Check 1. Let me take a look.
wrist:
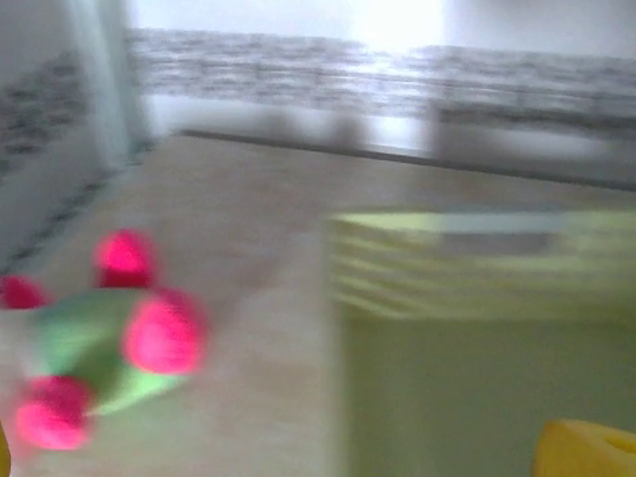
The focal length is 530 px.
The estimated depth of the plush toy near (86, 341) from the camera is 26.0cm.
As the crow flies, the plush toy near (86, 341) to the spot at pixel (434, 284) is 20.9cm.
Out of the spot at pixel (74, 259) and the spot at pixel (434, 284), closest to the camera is the spot at pixel (434, 284).
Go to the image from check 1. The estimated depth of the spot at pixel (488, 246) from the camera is 32.6cm.
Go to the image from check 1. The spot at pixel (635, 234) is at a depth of 31.9cm.
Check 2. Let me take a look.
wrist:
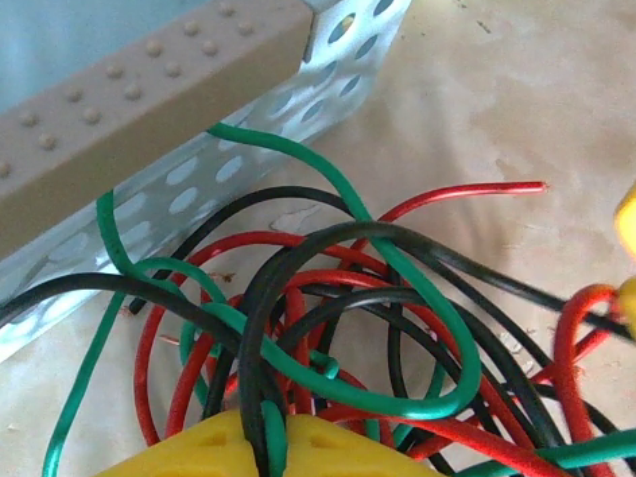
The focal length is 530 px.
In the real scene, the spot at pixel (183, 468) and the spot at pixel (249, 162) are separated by 9.2cm, point to point.
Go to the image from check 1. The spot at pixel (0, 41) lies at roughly 40.5cm from the camera.
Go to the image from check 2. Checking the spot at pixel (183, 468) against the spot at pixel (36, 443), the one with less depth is the spot at pixel (183, 468).
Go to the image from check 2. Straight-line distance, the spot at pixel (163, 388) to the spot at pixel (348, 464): 7.5cm.
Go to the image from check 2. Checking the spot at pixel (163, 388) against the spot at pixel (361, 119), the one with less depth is the spot at pixel (163, 388).
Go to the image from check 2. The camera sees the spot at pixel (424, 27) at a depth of 20.2cm.
